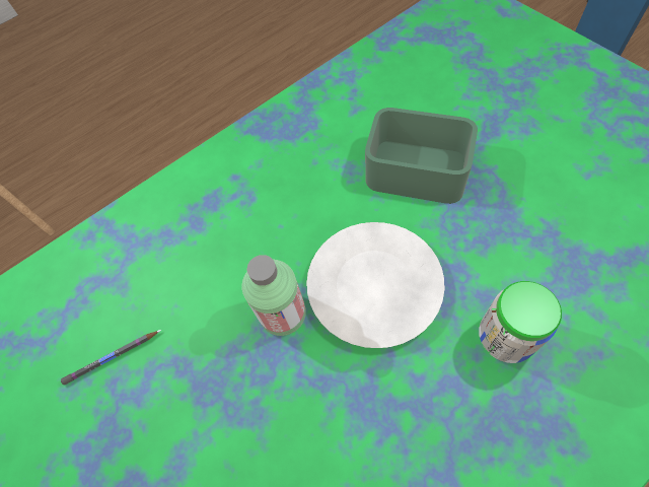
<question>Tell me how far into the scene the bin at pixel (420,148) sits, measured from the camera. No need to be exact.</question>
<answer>718mm</answer>
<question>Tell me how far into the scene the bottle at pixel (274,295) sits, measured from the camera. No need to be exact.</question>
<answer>509mm</answer>
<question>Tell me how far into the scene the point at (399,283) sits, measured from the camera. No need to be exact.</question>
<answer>614mm</answer>
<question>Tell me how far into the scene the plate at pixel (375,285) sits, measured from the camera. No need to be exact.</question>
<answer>616mm</answer>
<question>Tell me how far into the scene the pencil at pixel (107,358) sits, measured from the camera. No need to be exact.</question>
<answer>595mm</answer>
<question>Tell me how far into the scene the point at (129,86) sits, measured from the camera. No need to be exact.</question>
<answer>2171mm</answer>
